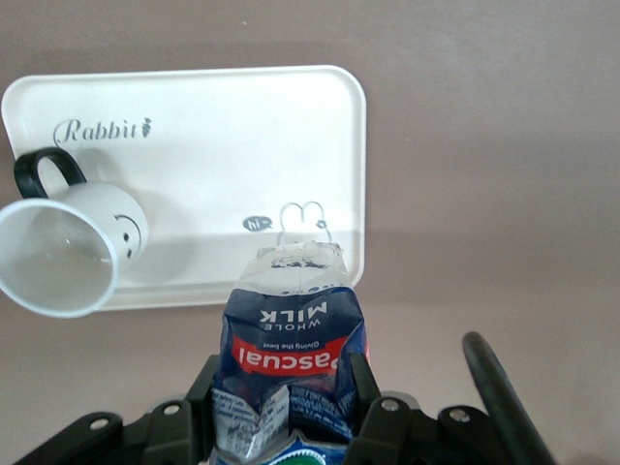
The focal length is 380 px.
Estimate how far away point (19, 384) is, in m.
0.420
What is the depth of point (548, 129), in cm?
35.9
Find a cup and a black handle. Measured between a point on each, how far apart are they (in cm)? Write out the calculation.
Cup: at (70, 242), depth ~ 34.4 cm
Black handle: at (26, 165), depth ~ 27.5 cm
Difference across the image ~ 6.0 cm
Depth difference = 34.4 - 27.5 = 6.9 cm
Straight-line distance = sqrt(difference across the image**2 + depth difference**2) = sqrt(6.0**2 + 6.9**2) = 9.1 cm
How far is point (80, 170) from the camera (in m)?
0.330
